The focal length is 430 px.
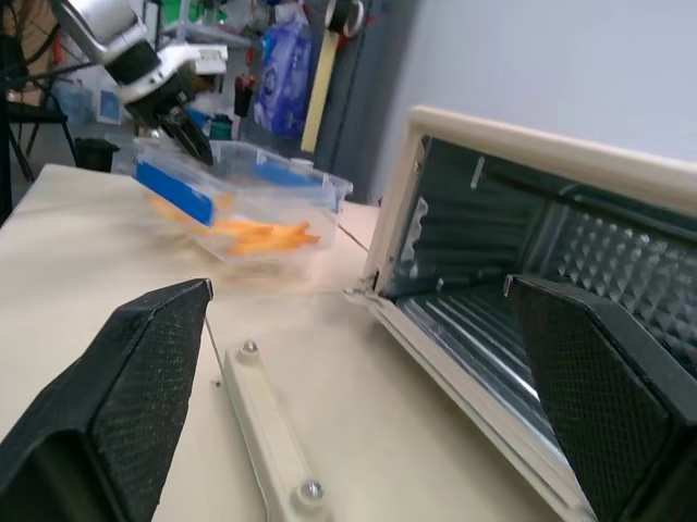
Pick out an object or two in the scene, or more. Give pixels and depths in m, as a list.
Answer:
- oven (524, 250): 0.446 m
- door handle (267, 436): 0.221 m

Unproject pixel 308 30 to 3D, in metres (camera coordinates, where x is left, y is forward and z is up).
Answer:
(0.095, 1.206, 0.649)

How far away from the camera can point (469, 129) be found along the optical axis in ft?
0.907

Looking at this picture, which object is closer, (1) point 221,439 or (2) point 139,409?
(2) point 139,409

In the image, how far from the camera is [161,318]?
0.075 metres

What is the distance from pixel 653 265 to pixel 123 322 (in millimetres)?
418

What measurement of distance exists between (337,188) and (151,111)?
0.206m

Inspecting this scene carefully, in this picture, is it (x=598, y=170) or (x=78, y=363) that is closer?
(x=78, y=363)

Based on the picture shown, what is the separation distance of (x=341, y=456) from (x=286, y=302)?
17.9 centimetres

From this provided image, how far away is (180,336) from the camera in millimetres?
82

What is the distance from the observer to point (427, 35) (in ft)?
2.996

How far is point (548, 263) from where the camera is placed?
0.446m

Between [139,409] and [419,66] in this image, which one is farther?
[419,66]

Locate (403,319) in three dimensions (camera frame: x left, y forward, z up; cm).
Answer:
(-4.8, 33.9, -4.6)

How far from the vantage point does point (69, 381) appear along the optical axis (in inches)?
2.38

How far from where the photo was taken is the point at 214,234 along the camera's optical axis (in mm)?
389

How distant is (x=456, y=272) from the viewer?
40.1 centimetres

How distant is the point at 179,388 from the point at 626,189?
0.216 metres
